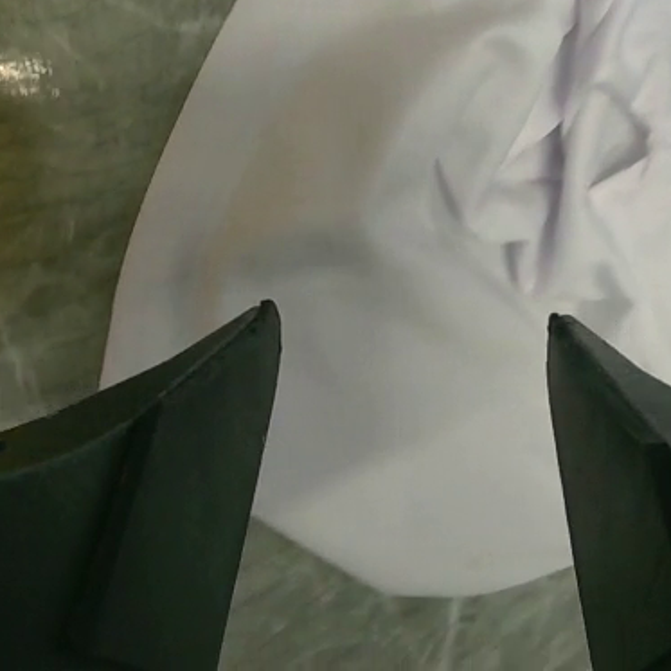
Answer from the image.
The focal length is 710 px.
**Does the direction the gripper faces take it within 3 cm of the white cloth at (x=501, y=96)? Return JSON.**
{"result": false}

**How far is the white cloth at (x=501, y=96) beyond where the jaws currently end, along the gripper axis in centimetres? Return JSON.**
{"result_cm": 14.1}

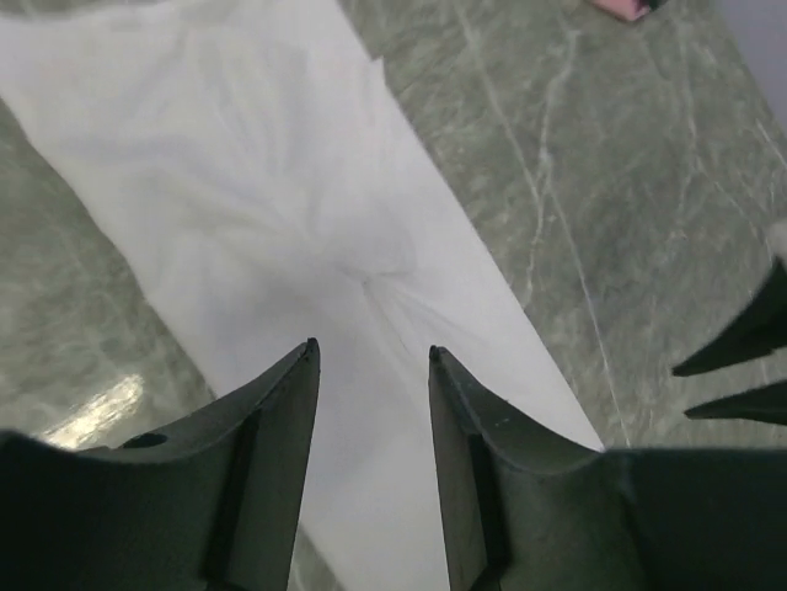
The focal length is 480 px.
**How far is the white fabric at (x=230, y=138) beyond where the jaws currently end, along the gripper axis in centimetres? Return JSON.**
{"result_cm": 19.1}

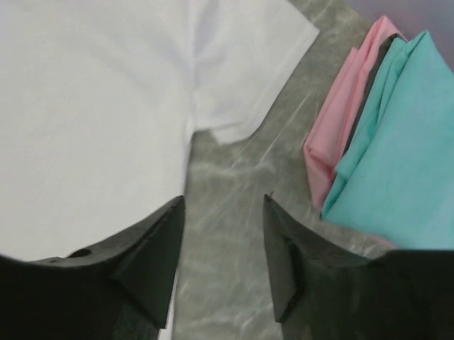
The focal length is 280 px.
**How far is the white cloth at (x=112, y=81) beyond where the jaws currently end, along the gripper axis in centimetres? Return JSON.**
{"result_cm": 14.1}

